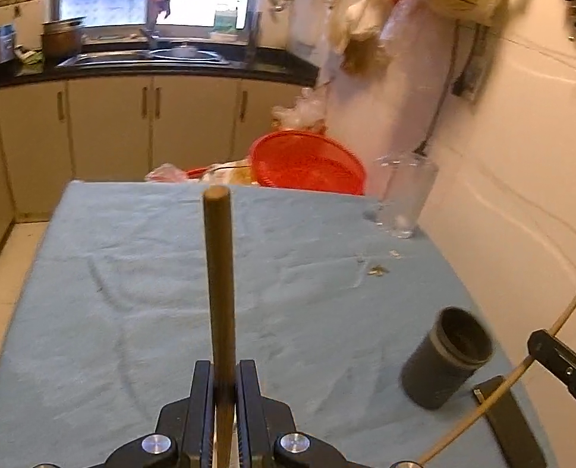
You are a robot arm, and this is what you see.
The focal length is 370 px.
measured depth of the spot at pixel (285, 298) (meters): 0.49
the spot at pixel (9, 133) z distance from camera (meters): 1.24
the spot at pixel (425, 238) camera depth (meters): 0.72
